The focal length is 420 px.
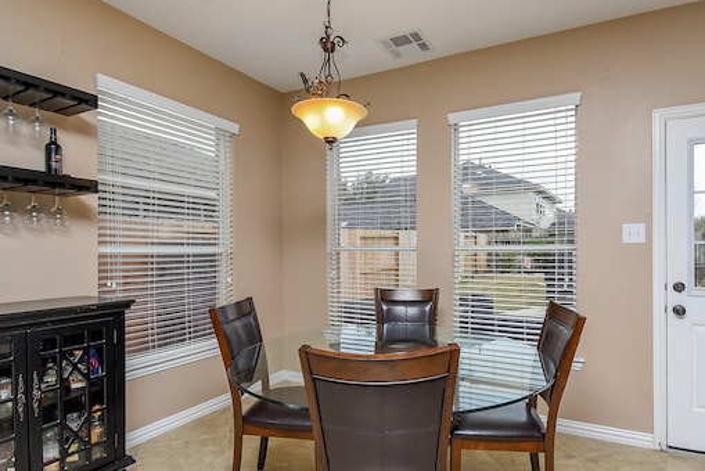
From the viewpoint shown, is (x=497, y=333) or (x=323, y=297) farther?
(x=323, y=297)

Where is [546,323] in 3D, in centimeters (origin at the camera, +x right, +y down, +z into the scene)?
(108, 49, 226)

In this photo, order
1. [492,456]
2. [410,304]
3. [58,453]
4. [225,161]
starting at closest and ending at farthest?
[58,453]
[492,456]
[410,304]
[225,161]

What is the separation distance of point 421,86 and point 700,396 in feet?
9.70

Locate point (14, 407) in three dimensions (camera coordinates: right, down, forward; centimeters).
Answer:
(-150, 77, 199)

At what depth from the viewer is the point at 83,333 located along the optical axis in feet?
7.37

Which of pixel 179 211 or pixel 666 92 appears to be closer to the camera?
pixel 666 92

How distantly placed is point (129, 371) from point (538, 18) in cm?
358

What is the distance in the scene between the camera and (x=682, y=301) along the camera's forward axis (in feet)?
8.23

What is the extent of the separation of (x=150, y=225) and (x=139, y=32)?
1.29 metres

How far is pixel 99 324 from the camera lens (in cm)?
231

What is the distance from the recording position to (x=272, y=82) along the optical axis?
4025mm

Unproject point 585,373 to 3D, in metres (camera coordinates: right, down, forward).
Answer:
(1.62, 0.96, 2.78)

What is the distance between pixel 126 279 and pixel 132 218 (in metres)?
0.41

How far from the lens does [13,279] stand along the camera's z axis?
7.76 ft

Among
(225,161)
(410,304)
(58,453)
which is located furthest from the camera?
(225,161)

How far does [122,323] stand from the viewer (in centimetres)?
242

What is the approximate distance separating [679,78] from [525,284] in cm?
163

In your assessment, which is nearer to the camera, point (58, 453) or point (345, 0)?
point (58, 453)

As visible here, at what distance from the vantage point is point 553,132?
9.77 ft

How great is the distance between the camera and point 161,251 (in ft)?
10.3

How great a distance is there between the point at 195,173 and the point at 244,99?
873mm

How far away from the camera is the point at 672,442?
2.49 m
